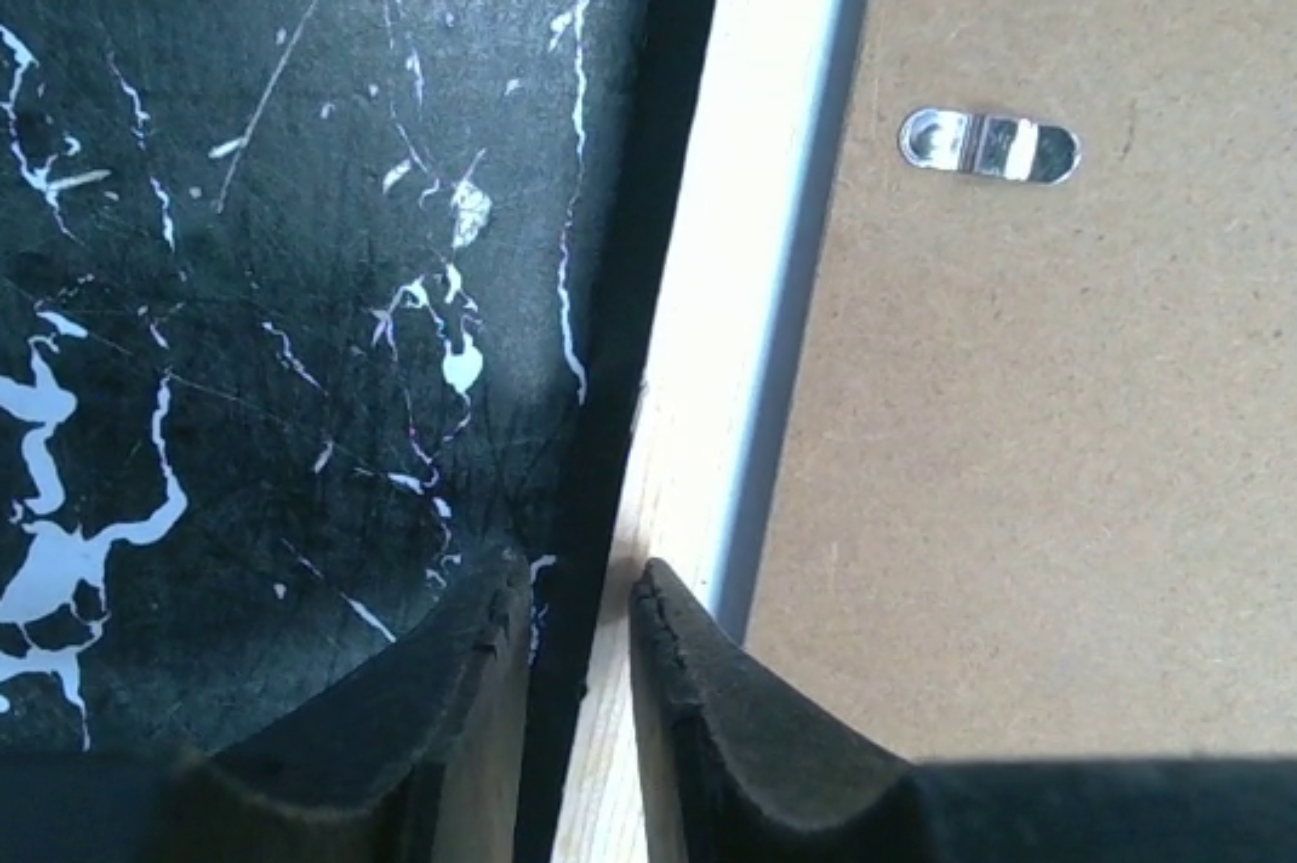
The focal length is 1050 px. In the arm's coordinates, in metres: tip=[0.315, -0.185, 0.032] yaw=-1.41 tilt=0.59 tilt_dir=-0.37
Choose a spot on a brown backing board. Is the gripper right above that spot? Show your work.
Brown backing board: at (1206, 498)
Where the gripper would land: (541, 523)
Offset right in the picture ≈ 0.125 m
Offset up in the picture ≈ -0.009 m, ignoring height (the point only appears above the landing spot because of the viewpoint)
Picture right, in the arm's axes = (cos(yaw), sin(yaw)) = (cos(-1.41), sin(-1.41)) = (0.160, -0.987)
Picture up, in the arm's axes = (-sin(yaw), cos(yaw)) = (0.987, 0.160)
Move = offset right · picture right + offset up · picture up = 0.125 · (0.160, -0.987) + (-0.009) · (0.987, 0.160) = (0.011, -0.125) m
Target = tip + move = (0.315, -0.185) + (0.011, -0.125) = (0.326, -0.310) m
Length of the move = √(0.011² + (-0.125)²) = 0.125 m
Lined up (within 0.02 m)? 0.125 ≥ 0.02, so no
